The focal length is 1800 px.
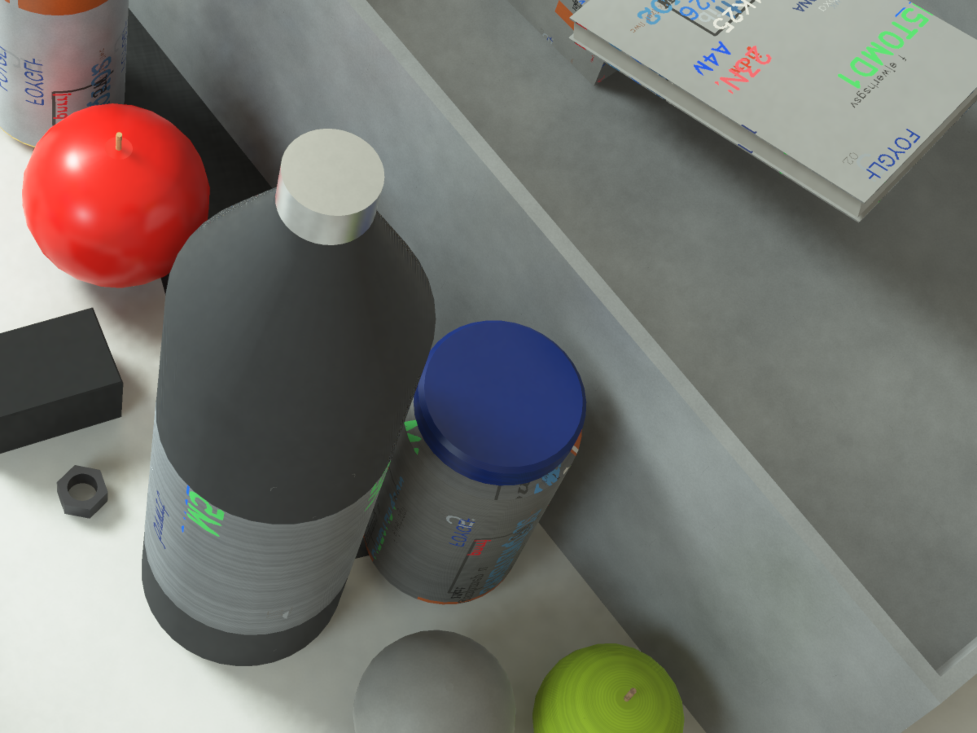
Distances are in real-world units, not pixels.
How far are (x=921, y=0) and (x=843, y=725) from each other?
1.610ft

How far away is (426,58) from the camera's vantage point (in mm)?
935

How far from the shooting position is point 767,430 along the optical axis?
2.855ft

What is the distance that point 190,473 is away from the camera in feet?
2.044

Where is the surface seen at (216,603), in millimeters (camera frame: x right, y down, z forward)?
(-107, 93, 706)

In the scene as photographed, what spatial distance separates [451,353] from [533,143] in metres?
0.255

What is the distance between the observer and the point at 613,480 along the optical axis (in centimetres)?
74.8

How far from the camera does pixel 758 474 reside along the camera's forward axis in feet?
2.177

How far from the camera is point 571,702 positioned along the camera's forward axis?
733 millimetres

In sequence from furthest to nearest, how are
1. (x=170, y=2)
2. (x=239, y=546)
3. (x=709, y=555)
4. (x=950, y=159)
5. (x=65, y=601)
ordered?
1. (x=950, y=159)
2. (x=170, y=2)
3. (x=65, y=601)
4. (x=709, y=555)
5. (x=239, y=546)

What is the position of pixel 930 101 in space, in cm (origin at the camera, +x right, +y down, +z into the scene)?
(21.2, -12.7, 86.6)

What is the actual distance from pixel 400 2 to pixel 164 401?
0.400 m

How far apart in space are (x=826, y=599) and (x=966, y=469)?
25.0 cm

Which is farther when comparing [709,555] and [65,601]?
[65,601]

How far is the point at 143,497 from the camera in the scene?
31.21 inches

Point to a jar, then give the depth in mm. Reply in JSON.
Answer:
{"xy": [475, 461], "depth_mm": 676}

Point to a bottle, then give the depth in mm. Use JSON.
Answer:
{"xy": [279, 404], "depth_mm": 559}

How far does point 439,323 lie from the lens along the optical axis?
2.647ft

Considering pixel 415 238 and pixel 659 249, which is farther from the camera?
pixel 659 249
